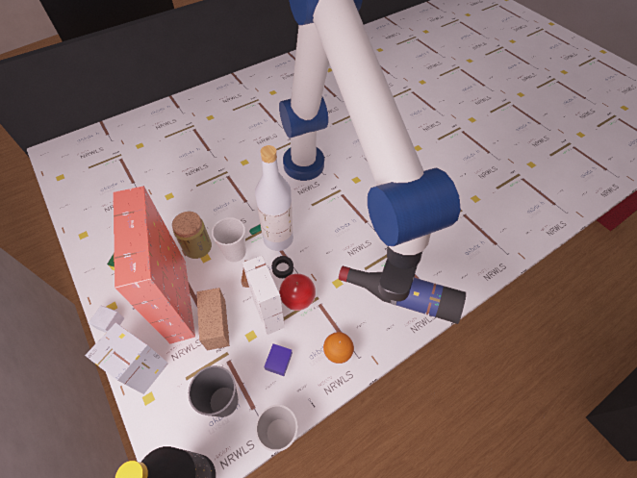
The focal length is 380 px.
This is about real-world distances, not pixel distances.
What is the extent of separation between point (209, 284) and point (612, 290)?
6.331ft

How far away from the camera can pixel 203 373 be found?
67.6 cm

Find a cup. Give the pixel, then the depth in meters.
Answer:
(213, 391), 0.746 meters

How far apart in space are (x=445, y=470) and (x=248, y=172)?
1.30 metres

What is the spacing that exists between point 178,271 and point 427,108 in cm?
93.0

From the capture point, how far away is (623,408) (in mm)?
1371

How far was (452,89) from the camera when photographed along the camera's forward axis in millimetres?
1296

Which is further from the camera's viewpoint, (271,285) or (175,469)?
(271,285)

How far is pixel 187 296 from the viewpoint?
828mm

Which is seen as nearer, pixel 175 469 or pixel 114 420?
pixel 175 469

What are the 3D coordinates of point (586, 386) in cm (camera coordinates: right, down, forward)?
(111.1, 61.2, 161.8)

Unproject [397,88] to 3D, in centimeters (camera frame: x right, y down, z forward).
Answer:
(26.8, -51.4, 129.5)

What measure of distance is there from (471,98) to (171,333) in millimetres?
1157

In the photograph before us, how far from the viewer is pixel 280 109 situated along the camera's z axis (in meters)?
0.93

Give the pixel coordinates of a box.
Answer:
(127, 359)

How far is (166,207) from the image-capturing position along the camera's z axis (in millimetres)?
999

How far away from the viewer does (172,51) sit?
1144mm

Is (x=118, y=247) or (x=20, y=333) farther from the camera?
(x=20, y=333)

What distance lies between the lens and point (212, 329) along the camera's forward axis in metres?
0.75
